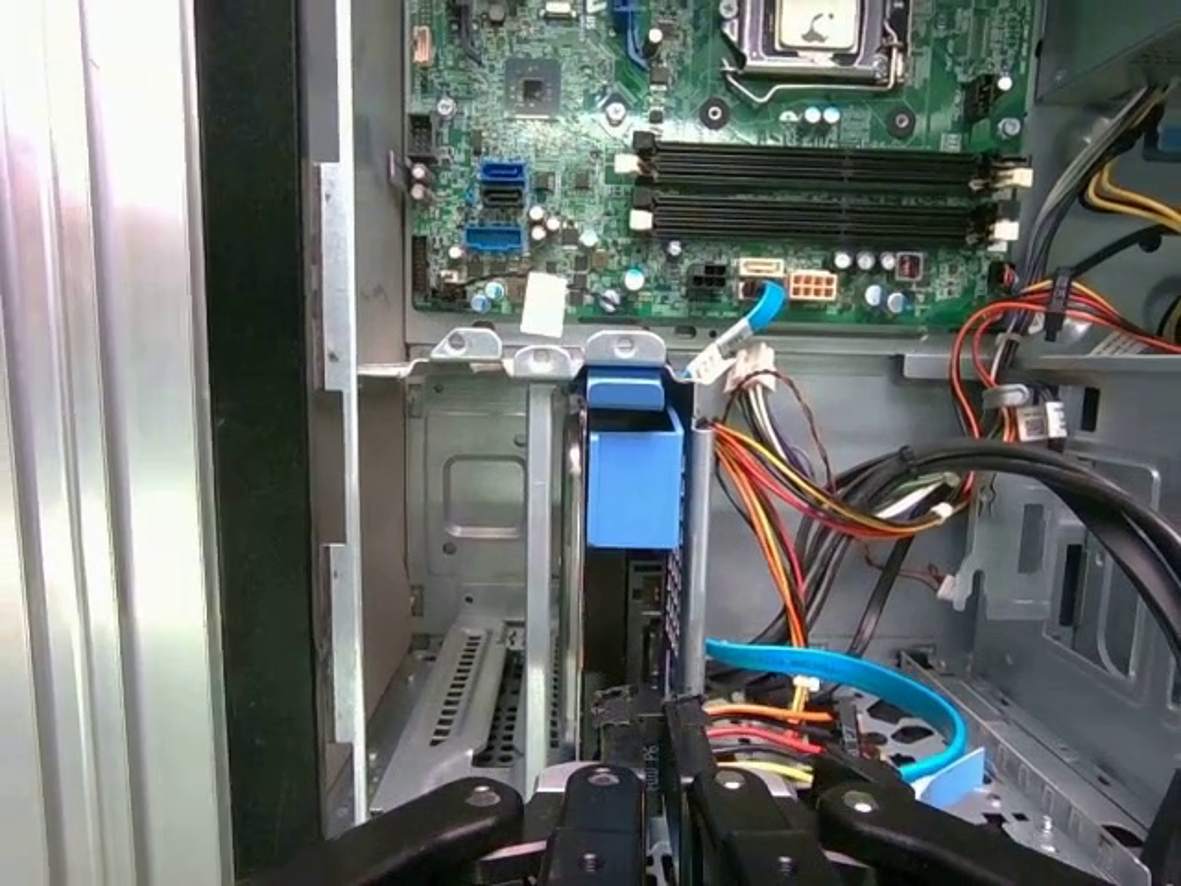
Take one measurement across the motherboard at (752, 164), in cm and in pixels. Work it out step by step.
Actual size: about 24.6 cm
Edges: (405, 164), (1025, 164)
Size in pixels = 1025 - 405 = 620 px
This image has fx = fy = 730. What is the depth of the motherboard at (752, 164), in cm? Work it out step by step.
Distance from the camera = focal length * actual size / size in pixels = 730 * 24.6 / 620 = 29.0 cm
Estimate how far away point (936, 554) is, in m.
0.334
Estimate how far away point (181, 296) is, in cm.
31.3
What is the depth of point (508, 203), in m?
0.290
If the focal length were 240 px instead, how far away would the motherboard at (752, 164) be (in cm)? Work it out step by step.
Distance from the camera = focal length * actual size / size in pixels = 240 * 24.6 / 620 = 9.5 cm
